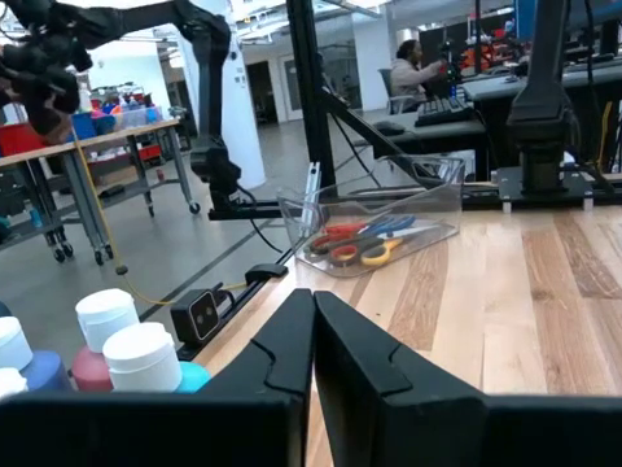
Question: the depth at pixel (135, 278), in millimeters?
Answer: About 2562 mm from the camera.

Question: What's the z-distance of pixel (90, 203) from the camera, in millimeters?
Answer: It's roughly 2755 mm from the lens.

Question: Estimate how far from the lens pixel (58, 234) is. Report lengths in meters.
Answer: 3.096 m or so.

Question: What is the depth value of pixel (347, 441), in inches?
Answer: It's about 2.9 in away.

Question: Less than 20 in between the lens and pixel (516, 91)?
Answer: no

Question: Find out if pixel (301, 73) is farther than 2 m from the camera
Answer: no

